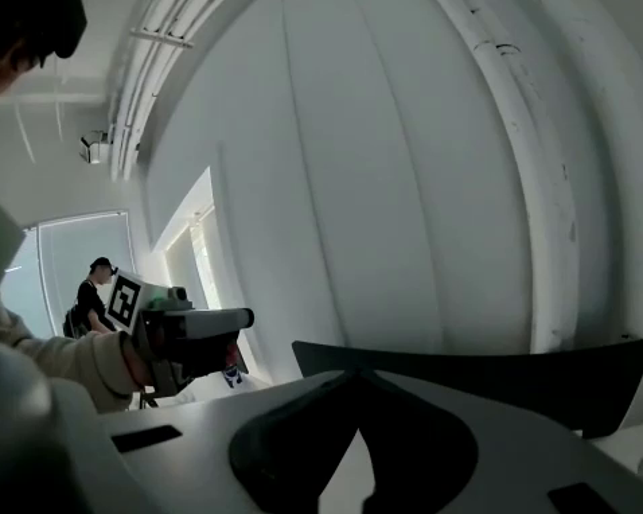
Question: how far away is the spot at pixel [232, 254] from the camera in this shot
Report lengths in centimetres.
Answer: 85

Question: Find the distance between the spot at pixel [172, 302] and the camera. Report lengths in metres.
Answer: 0.26

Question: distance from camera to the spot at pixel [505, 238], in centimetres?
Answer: 30

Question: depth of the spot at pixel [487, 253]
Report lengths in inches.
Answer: 13

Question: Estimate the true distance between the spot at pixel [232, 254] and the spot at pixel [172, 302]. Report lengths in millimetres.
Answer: 622

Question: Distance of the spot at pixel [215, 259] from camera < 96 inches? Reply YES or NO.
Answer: YES

